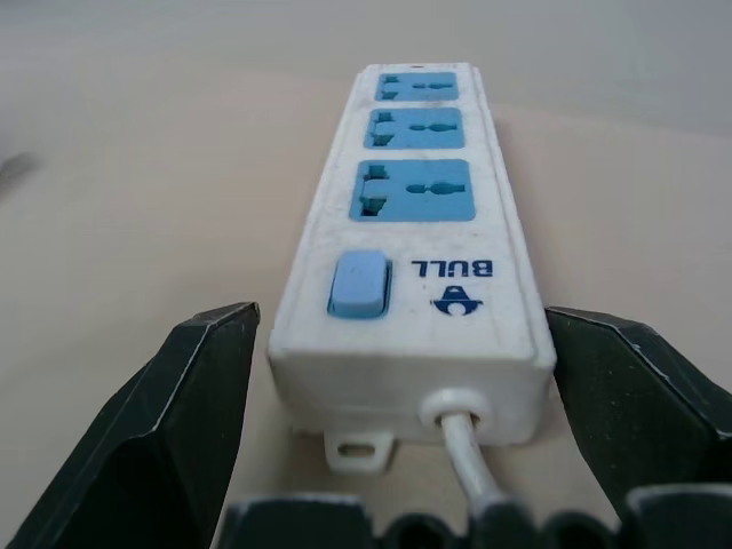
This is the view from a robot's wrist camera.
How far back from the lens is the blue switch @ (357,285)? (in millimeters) 89 mm
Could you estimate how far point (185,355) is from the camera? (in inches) 2.7 in
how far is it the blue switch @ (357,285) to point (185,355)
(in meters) 0.035 m
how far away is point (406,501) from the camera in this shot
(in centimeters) 9.8 cm
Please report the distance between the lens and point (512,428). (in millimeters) 93 mm
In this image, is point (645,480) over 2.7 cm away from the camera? yes
